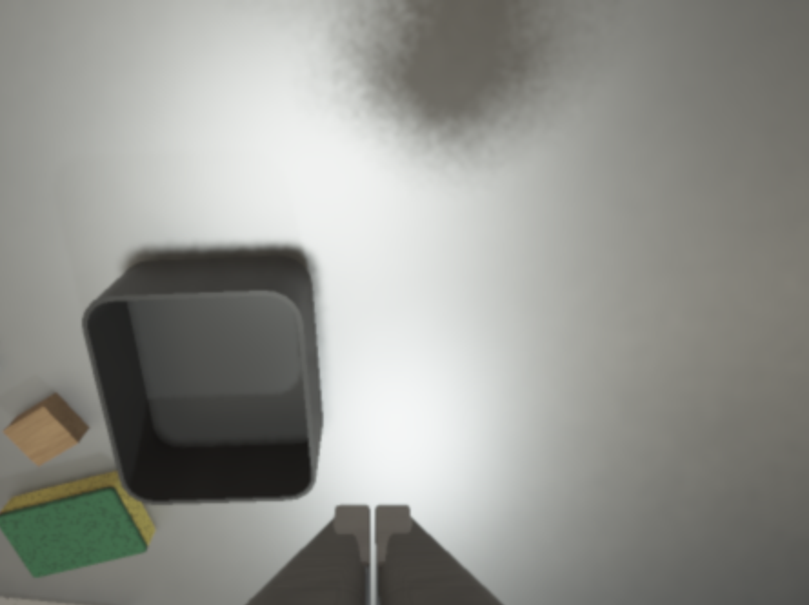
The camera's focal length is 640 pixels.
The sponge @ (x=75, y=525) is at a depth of 467 millimetres.
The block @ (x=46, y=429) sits 387 millimetres from the gripper's fingertips.
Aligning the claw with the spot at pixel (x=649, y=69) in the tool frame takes 161 millimetres to the right and 87 millimetres up.
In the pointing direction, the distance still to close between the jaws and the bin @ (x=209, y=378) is 296 millimetres.
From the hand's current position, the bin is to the left.
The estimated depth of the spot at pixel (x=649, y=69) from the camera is 366 millimetres.
